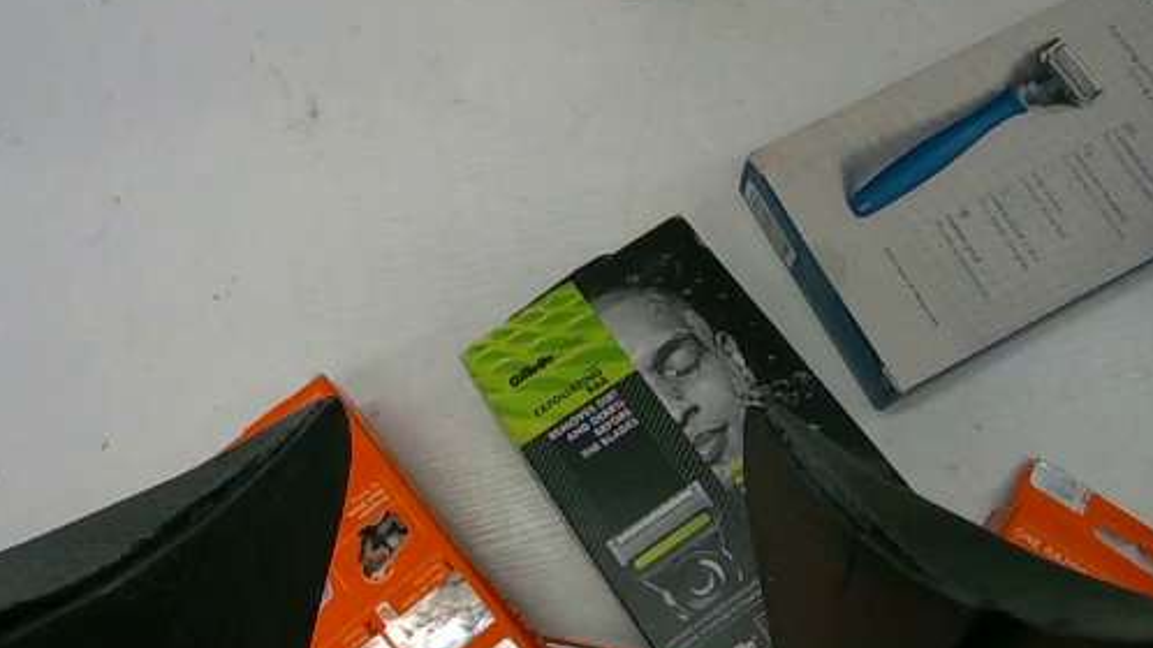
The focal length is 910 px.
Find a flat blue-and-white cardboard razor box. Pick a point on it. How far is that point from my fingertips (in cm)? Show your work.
Where the fingertips would meet: pixel (548, 418), depth ≈ 14.9 cm
Flat blue-and-white cardboard razor box: pixel (1024, 177), depth ≈ 35.6 cm
Ahead = object depth − fingertip depth = 35.6 − 14.9 = 20.7 cm
Right of the fingertips ≈ 18.0 cm
Down from the fingertips ≈ -7.1 cm
Straight-line distance = √(ahead² + right² + down²) = √(20.7² + 18.0² + (-7.1)²) = 28.3 cm
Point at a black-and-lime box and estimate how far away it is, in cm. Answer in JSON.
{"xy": [654, 466], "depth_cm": 29.8}
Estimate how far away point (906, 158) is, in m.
0.359
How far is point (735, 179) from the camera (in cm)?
39.9
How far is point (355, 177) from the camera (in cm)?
40.6
